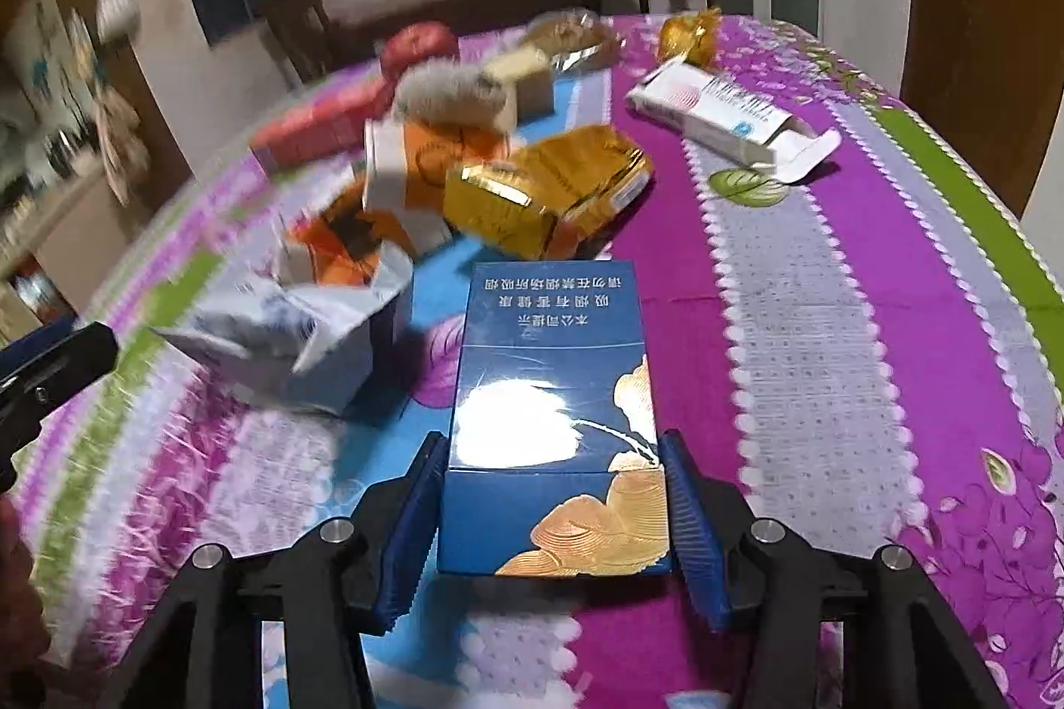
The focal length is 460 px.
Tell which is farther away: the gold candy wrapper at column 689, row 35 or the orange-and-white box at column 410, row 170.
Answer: gold candy wrapper
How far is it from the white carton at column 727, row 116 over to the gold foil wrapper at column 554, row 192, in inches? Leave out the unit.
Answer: 5.7
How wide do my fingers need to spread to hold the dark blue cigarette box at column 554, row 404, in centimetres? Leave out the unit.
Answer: 5.5
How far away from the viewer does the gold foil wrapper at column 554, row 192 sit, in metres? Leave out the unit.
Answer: 0.192
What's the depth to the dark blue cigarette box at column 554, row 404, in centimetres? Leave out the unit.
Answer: 13.0
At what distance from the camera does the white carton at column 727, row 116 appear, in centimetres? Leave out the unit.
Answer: 25.4
